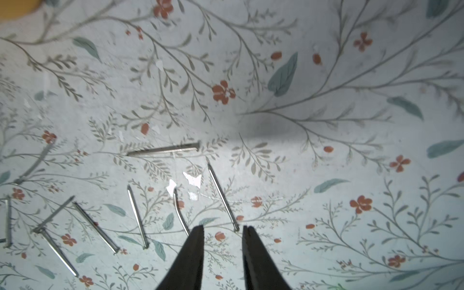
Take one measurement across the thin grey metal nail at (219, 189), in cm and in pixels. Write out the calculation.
Actual span ≈ 7.6 cm
Edges: (209, 163), (237, 231)
Apparent span = √((237 - 209)² + (231 - 163)²) = 74 px
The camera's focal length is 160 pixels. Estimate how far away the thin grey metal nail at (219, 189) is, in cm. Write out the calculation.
Distance from the camera = focal length × actual span / apparent span = 160 × 7.6 / 74 = 16.4 cm
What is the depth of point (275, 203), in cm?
16.4
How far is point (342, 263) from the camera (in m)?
0.177
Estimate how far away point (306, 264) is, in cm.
18.1
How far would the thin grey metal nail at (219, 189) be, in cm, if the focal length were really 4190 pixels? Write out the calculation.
Distance from the camera = focal length × actual span / apparent span = 4190 × 7.6 / 74 = 430.3 cm
